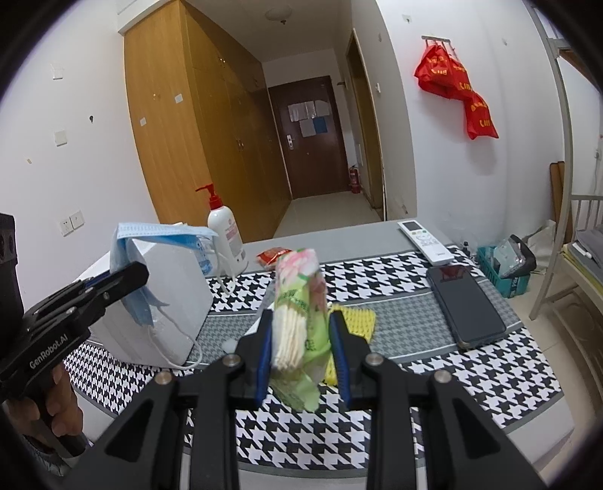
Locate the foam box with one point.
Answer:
(170,302)

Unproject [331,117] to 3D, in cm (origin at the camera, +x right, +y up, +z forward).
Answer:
(46.7, 222.9, 320.1)

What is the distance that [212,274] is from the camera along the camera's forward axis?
0.51 metres

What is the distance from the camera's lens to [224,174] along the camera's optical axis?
1587 millimetres

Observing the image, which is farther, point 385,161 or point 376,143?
point 376,143

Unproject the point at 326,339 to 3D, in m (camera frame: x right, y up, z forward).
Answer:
(0.012, -0.040, 0.105)

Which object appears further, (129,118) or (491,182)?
(129,118)

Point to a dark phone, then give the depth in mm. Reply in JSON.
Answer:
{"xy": [466, 305], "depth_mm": 248}

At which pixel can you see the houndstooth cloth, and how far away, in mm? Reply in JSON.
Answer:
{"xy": [345, 433], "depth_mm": 168}

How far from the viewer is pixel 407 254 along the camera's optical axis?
1.357ft

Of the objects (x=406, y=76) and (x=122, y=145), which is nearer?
(x=406, y=76)

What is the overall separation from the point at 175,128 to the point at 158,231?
1.56 metres

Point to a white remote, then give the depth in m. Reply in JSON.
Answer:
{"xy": [424, 241], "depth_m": 0.402}

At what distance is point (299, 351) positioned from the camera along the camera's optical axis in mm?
87

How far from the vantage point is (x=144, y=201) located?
55.36 inches

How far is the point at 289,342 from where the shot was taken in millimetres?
88

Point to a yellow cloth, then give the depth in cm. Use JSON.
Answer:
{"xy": [354, 320], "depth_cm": 28.1}

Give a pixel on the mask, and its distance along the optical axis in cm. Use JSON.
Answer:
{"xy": [130, 260], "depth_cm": 13.3}

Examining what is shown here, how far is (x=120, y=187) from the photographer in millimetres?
1163

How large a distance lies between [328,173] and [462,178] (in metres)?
2.78

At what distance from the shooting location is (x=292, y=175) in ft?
12.25

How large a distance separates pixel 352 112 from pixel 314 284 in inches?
131.29

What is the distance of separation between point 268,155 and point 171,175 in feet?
5.53
